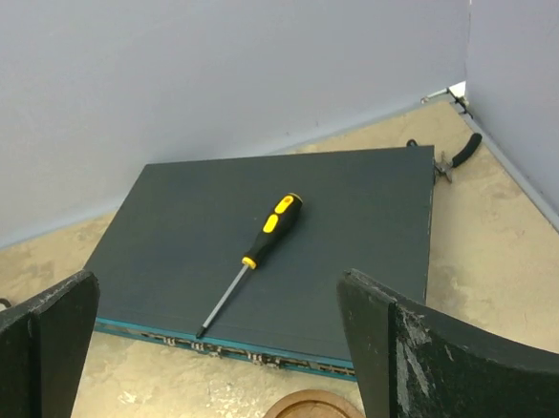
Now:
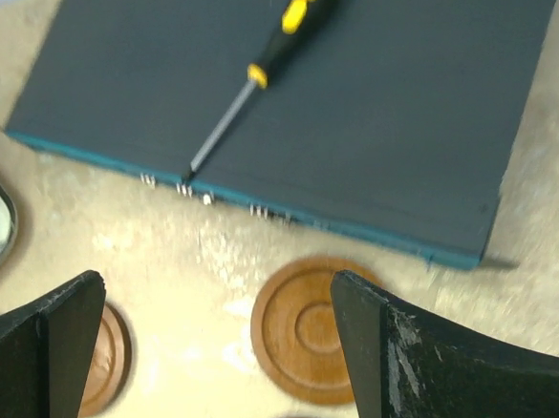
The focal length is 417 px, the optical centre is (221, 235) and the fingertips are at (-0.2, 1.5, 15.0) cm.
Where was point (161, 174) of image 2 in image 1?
[179, 334]
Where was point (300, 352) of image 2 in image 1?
out of view
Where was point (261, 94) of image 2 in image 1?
[252, 274]
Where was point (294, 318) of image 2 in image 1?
out of view
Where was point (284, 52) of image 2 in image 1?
[266, 246]
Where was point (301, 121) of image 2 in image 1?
[281, 290]
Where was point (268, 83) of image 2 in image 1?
[256, 266]
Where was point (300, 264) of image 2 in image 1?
[291, 399]
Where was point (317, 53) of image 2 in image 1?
[289, 248]
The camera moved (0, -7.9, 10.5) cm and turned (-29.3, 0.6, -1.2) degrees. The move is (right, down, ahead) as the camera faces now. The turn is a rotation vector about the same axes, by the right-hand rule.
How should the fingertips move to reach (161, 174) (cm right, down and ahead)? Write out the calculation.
In image 1: (179, 334)
Lens distortion: small
Without the rotation = (179, 334) rotated by (29.3, -0.6, 1.2) degrees = (174, 115)
Disparity in y = 115 − 174 = -59 px
Pixels from centre = 115 − 235 = -120 px
Depth = (focal length × move down − pixels from centre × move ahead) ÷ disparity = (417 × (-7.9) − (-120) × 10.5) ÷ (-59) = (-3294.3 − (-1260)) ÷ (-59) = -2034.3 ÷ (-59) = 34.5 cm
Right of the camera = (x − centre x) × depth ÷ focal length = (161 − 221) × 34.5 ÷ 417 = -5.0 cm
Down from the camera = (y − centre y) × depth ÷ focal length = (174 − 235) × 34.5 ÷ 417 = -5.0 cm
From the fingertips = (right, down, depth) − fingertips = (-5.0, -5.0, 34.5) − (-0.2, 1.5, 15.0) = (-4.8, -6.5, 19.5) cm
If I closed now, would that point be between the fingertips? no
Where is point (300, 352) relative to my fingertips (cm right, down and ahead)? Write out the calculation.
In image 1: out of view, so can't triangulate
Depth ≈ 31.1 cm
Right of the camera = (x − centre x) × depth ÷ focal length = (300 − 221) × 31.1 ÷ 417 = 5.9 cm
Down from the camera = (y − centre y) × depth ÷ focal length = (352 − 235) × 31.1 ÷ 417 = 8.7 cm
From the fingertips = (right, down, depth) − fingertips = (5.9, 8.7, 31.1) − (-0.2, 1.5, 15.0) = (6.1, 7.2, 16.1) cm
If I closed now, would that point be between the fingertips? no
